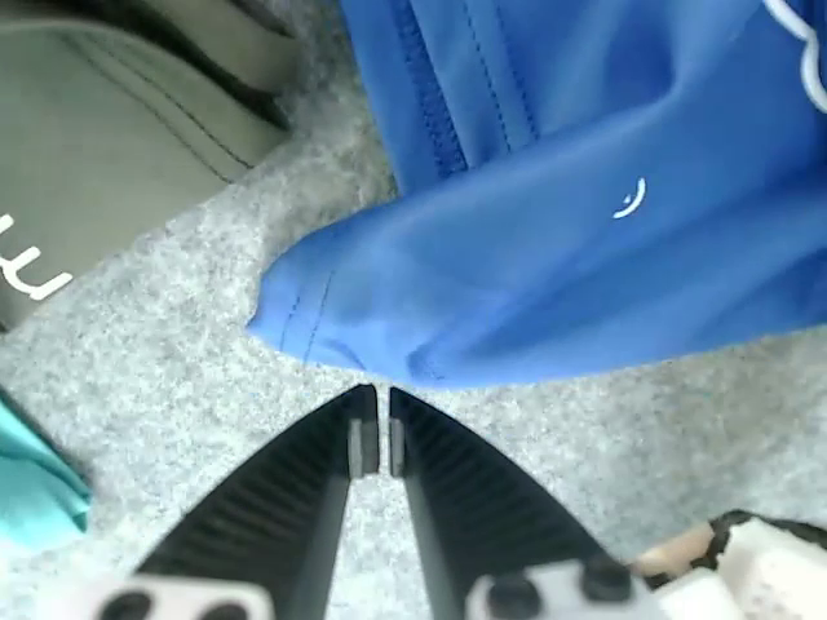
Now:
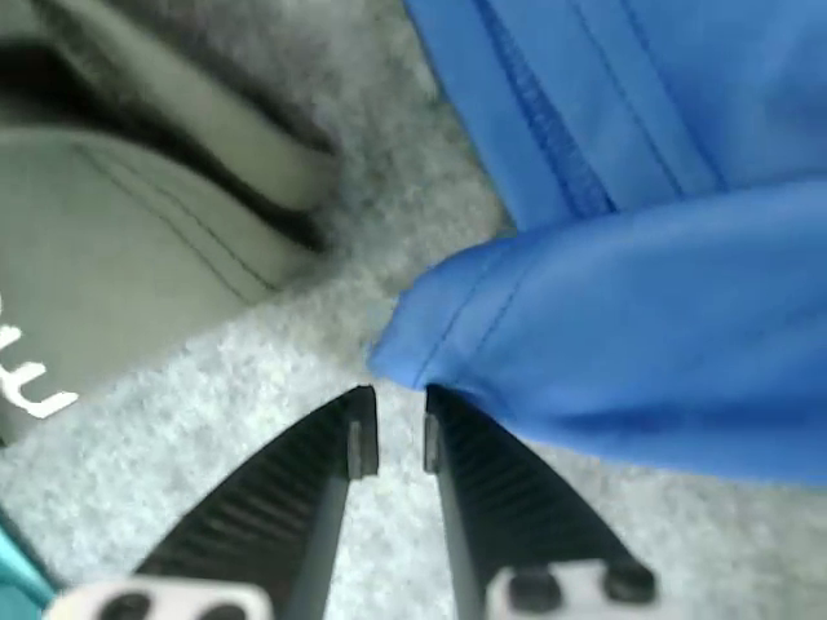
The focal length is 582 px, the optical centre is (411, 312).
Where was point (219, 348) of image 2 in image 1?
[198, 227]
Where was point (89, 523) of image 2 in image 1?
[90, 397]
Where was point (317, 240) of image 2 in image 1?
[283, 120]
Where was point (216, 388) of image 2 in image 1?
[197, 263]
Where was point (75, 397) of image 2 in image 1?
[69, 278]
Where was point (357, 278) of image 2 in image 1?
[317, 156]
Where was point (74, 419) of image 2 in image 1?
[67, 303]
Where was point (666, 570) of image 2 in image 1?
[581, 388]
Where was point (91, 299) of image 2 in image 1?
[79, 185]
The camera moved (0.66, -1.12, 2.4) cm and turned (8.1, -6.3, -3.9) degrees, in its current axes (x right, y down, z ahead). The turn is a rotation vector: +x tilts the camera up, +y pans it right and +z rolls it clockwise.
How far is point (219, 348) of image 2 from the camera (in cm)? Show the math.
Same point in image 1: (198, 227)
Lens distortion: small
With the camera's turn undone = (198, 227) rotated by (-8.1, 6.3, 3.9) degrees = (273, 300)
Disparity in x = 273 - 219 = 54 px
Pixels from centre = 273 - 411 = -138 px
Depth = (focal length · move right - pixels from centre · move ahead) / disparity = (582 · 0.66 - (-138) · 2.4) / 54 = (384.12 - (-331.2)) / 54 = 715.32 / 54 = 13.2 cm
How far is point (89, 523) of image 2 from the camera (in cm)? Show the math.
Same point in image 1: (90, 397)
Lens distortion: small
With the camera's turn undone = (90, 397) rotated by (-8.1, 6.3, 3.9) degrees = (154, 457)
Disparity in y = 457 - 523 = -66 px
Pixels from centre = 457 - 312 = 145 px
Depth = (focal length · move down - pixels from centre · move ahead) / disparity = (582 · (-1.12) - 145 · 2.4) / (-66) = (-651.84 - 348) / (-66) = -999.84 / (-66) = 15.1 cm
